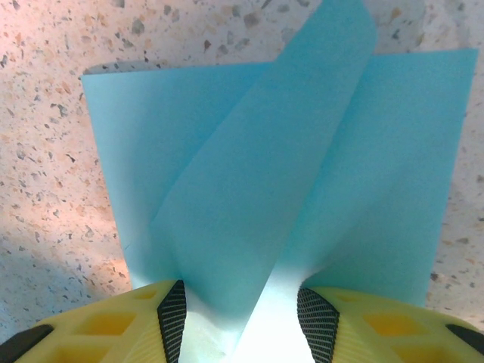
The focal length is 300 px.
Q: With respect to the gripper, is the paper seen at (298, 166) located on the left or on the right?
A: right
